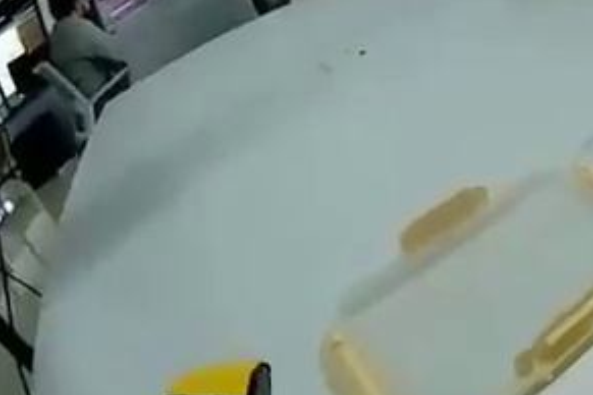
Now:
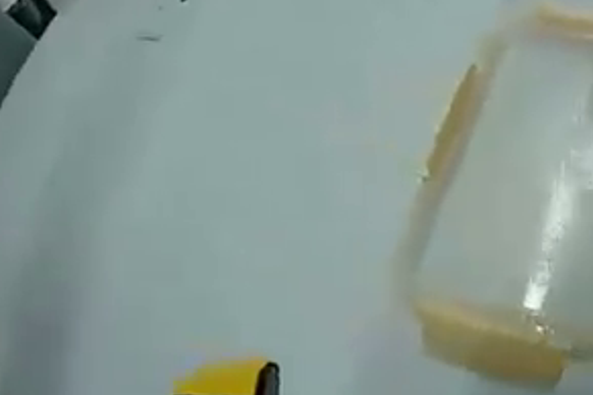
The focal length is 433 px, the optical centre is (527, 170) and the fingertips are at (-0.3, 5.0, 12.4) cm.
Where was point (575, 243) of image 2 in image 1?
[483, 356]
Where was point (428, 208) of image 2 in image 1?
[394, 279]
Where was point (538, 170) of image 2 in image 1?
[497, 290]
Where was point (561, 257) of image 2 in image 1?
[469, 358]
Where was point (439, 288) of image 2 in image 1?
[353, 336]
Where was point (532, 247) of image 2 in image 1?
[452, 344]
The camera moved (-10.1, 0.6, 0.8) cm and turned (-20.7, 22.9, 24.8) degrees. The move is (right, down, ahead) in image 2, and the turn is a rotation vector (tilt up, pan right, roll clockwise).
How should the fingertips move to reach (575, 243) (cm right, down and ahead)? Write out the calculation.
Match in image 1: (483, 356)
Lens distortion: significant, but it mostly cancels in the depth
Without the rotation = (483, 356) rotated by (20.7, -22.9, -24.8) degrees = (361, 239)
Shift in x = 361 − 575 = -214 px
Pixels from centre = 361 − 527 = -166 px
Depth = (focal length × move right − pixels from centre × move ahead) / shift = (433 × (-10.1) − (-166) × 0.8) / (-214) = (-4373.3 − (-132.8)) / (-214) = -4240.5 / (-214) = 19.8 cm
Right of the camera = (x − centre x) × depth / focal length = (575 − 527) × 19.8 / 433 = 2.2 cm
Down from the camera = (y − centre y) × depth / focal length = (243 − 170) × 19.8 / 433 = 3.3 cm
Offset = (right, down, depth) − fingertips = (2.2, 3.3, 19.8) − (-0.3, 5.0, 12.4) = (2.5, -1.7, 7.4) cm
Between the fingers? no
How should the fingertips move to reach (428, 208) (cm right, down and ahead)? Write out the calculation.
Match in image 1: (394, 279)
Lens distortion: small
Without the rotation = (394, 279) rotated by (20.7, -22.9, -24.8) degrees = (222, 223)
Shift in x = 222 − 428 = -206 px
Pixels from centre = 222 − 527 = -305 px
Depth = (focal length × move right − pixels from centre × move ahead) / shift = (433 × (-10.1) − (-305) × 0.8) / (-206) = (-4373.3 − (-244)) / (-206) = -4129.3 / (-206) = 20.0 cm
Right of the camera = (x − centre x) × depth / focal length = (428 − 527) × 20.0 / 433 = -4.6 cm
Down from the camera = (y − centre y) × depth / focal length = (208 − 170) × 20.0 / 433 = 1.8 cm
Offset = (right, down, depth) − fingertips = (-4.6, 1.8, 20.0) − (-0.3, 5.0, 12.4) = (-4.3, -3.2, 7.6) cm
Between the fingers? no
